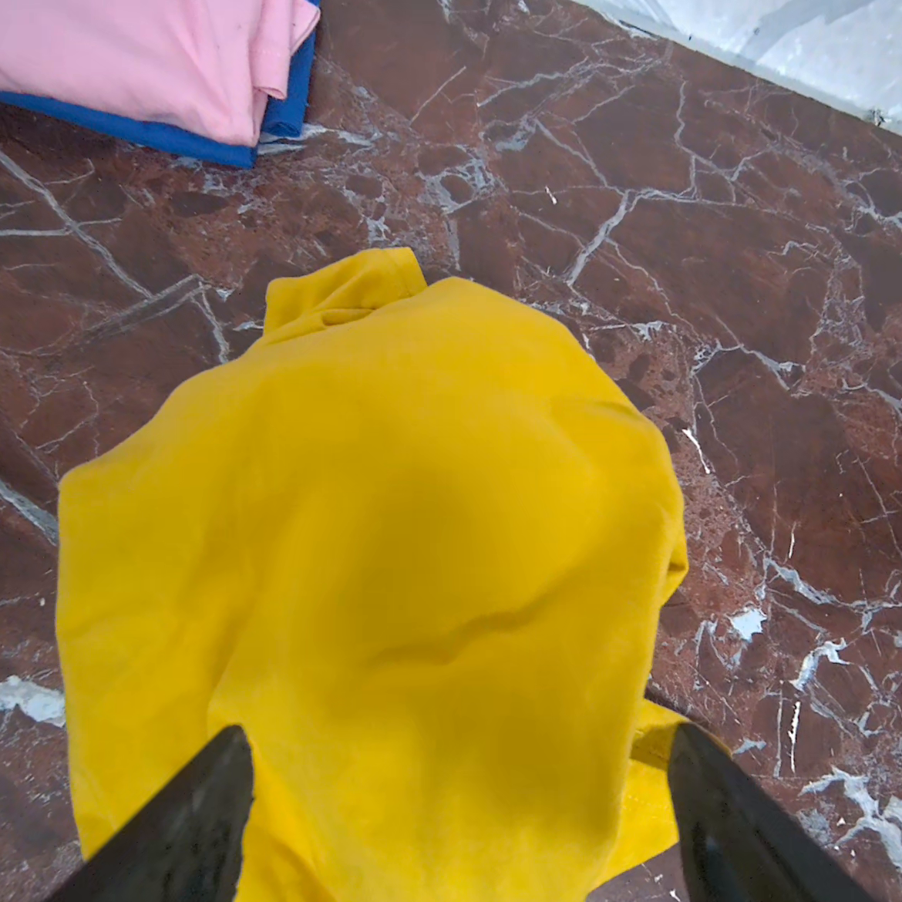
Suppose a toy car drives from the folded blue t-shirt at [202, 147] straight to the photo's right side. Does it have to cross the middle of the photo?
yes
If the camera panned left, would the folded pink t-shirt at [42, 55]'s distance from the centre of the view grow?
no
